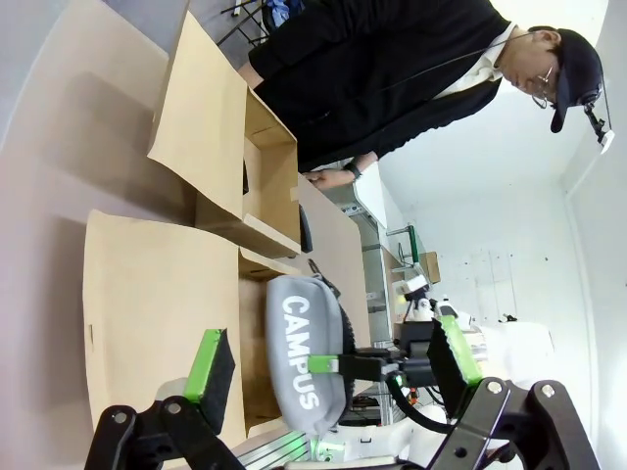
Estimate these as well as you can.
**Please tell me the depth of the point at 269,386 as seen from the camera.**
around 59cm

**Estimate depth: the point at 534,280.**
around 279cm

**What's the distance from my viewpoint to the grey pouch at 301,352?**
around 45cm

